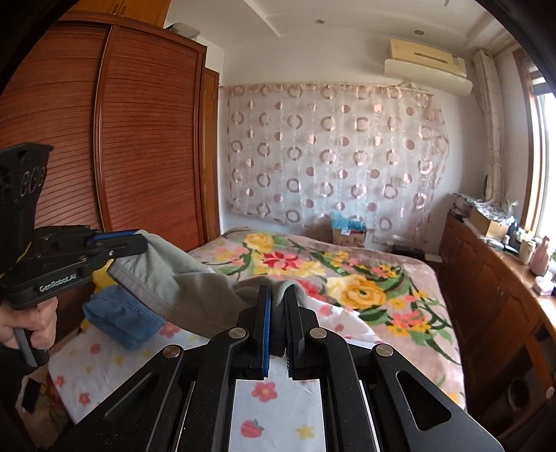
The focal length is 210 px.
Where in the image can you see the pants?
(180,288)

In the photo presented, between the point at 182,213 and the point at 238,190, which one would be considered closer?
the point at 182,213

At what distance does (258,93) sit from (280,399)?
240.6 centimetres

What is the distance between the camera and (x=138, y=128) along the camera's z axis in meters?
0.79

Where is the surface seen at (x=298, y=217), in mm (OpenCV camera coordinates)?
(241, -227, 2232)

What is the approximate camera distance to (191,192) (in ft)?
4.18

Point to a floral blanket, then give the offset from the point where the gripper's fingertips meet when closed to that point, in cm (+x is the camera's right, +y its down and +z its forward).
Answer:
[375,288], offset (53.1, 22.2, 91.0)

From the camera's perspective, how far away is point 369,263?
1.28 m

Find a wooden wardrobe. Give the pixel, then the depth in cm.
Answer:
(139,156), 85.0 cm

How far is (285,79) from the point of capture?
1.76 meters

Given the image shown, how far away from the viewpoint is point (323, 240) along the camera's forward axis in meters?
2.20

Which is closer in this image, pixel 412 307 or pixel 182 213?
pixel 412 307

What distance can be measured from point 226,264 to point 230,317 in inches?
43.62

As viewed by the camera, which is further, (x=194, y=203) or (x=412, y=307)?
(x=194, y=203)

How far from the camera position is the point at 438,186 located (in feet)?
5.19

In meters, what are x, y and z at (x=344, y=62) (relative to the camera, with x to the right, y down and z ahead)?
(0.670, -1.695, 1.479)

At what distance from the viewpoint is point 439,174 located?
1534 millimetres

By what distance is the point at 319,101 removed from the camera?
5.657 feet

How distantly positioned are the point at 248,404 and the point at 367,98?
2212mm

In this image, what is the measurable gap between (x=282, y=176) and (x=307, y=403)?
2.05m
